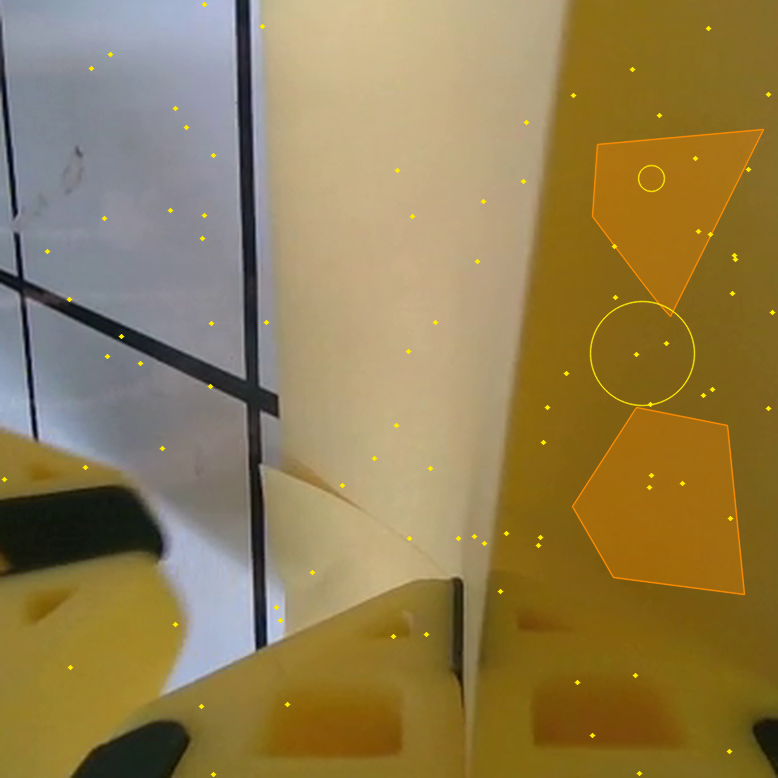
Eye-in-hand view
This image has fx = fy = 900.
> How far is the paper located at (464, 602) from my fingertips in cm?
1.2 centimeters
